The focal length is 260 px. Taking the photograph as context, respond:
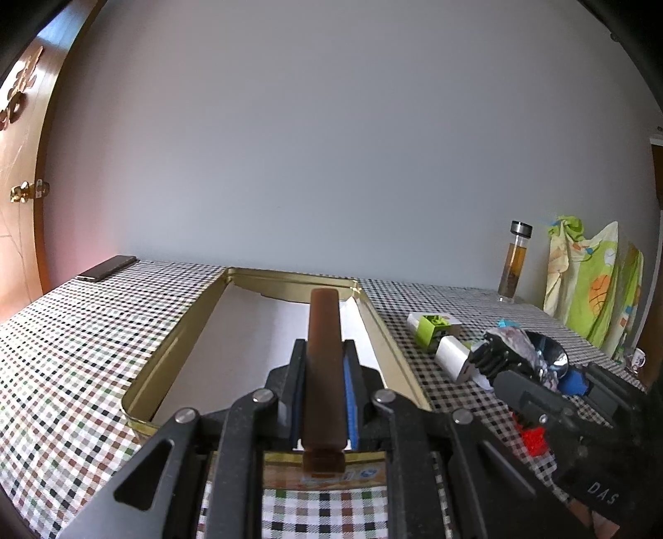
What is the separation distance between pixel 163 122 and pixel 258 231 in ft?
1.227

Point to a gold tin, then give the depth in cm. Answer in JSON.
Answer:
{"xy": [166, 357], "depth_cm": 17.0}

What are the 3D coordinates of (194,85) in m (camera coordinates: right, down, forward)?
(-0.302, -0.460, 0.396)

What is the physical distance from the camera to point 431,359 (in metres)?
0.283

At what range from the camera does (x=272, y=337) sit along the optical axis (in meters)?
0.280

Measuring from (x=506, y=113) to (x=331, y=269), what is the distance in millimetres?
696

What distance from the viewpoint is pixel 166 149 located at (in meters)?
0.443

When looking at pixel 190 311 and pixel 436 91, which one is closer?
pixel 190 311

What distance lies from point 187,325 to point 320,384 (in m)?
0.177

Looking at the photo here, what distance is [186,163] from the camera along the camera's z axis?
46.1 centimetres

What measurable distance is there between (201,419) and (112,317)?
0.306 metres

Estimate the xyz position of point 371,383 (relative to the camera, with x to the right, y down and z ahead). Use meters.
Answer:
(0.017, 0.037, 0.087)

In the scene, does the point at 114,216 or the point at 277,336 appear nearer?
the point at 277,336

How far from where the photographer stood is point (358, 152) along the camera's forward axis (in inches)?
19.31

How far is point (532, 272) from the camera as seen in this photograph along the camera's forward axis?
0.627 meters

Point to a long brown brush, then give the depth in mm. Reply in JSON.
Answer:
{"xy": [324, 328], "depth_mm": 119}

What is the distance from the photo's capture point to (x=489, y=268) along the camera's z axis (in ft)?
2.007

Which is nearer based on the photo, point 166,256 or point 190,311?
point 190,311

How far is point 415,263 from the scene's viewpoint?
584 mm
